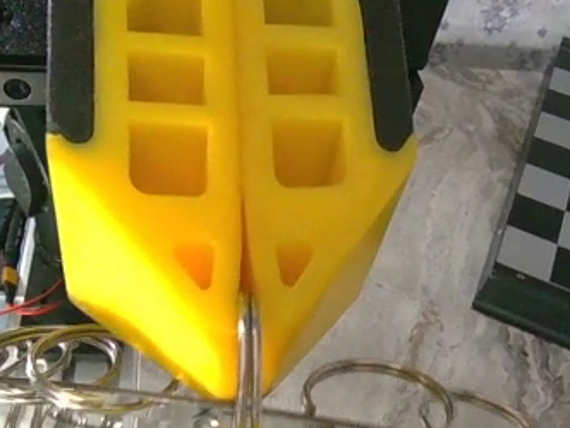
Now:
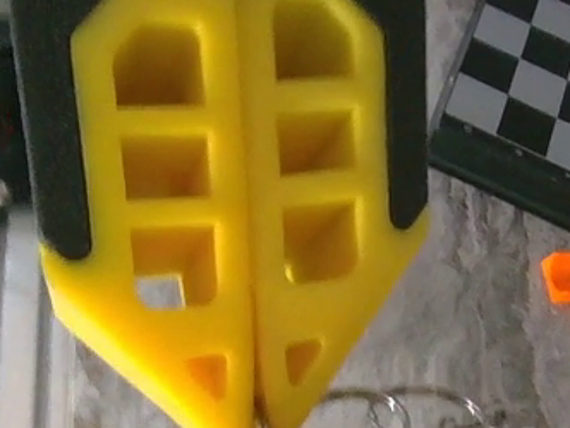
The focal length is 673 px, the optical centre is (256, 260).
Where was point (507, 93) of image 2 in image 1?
[556, 243]
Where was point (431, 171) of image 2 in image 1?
[488, 319]
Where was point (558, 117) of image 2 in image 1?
out of view
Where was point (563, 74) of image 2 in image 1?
out of view
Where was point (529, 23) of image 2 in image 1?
out of view
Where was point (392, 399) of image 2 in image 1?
out of view
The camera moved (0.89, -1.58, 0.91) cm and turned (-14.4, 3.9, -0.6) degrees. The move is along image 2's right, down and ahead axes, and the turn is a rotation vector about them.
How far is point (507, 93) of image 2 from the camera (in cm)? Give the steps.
Same point in image 1: (556, 243)
Lens distortion: small
Without the rotation = (556, 243) rotated by (14.4, -3.9, 0.6) degrees = (514, 75)
Disparity in y = 75 − 93 = -18 px
Pixels from centre = 75 − 260 = -185 px
Depth = (focal length × move down − pixels from centre × move ahead) / disparity = (673 × (-1.58) − (-185) × 0.91) / (-18) = (-1063.34 − (-168.35)) / (-18) = -894.99 / (-18) = 49.7 cm
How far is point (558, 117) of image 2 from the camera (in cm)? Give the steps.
Same point in image 1: out of view, so can't triangulate
Depth ≈ 49.3 cm
